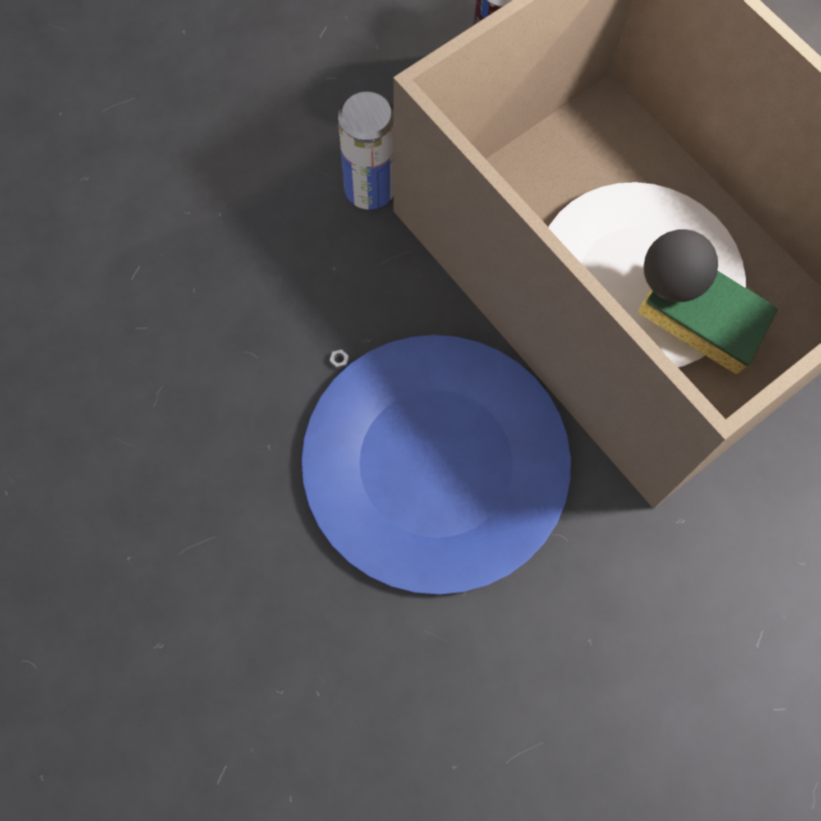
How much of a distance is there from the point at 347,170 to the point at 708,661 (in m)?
0.573

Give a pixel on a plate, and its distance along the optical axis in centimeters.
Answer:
[436, 464], 96.9 centimeters

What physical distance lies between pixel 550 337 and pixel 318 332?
0.239m

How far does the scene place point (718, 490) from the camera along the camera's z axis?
3.178 feet

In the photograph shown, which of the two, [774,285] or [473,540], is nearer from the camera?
[473,540]

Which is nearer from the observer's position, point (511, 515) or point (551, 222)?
point (511, 515)

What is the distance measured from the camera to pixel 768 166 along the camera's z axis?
0.990 metres

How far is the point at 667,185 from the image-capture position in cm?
107.2

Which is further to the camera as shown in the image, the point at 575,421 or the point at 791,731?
the point at 575,421

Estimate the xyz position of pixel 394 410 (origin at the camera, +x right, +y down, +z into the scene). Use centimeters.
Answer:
(-1.5, 0.0, 98.6)

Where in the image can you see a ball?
[681,265]

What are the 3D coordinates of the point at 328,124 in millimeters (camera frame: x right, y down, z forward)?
(-87, -306, 1093)

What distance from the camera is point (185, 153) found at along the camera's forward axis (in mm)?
1079

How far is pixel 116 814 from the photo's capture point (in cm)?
86.9

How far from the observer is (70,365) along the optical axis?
1000 mm

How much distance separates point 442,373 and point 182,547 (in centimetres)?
29.5

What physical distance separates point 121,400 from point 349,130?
0.337 m

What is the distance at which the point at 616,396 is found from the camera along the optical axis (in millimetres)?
872

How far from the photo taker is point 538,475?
3.148 ft
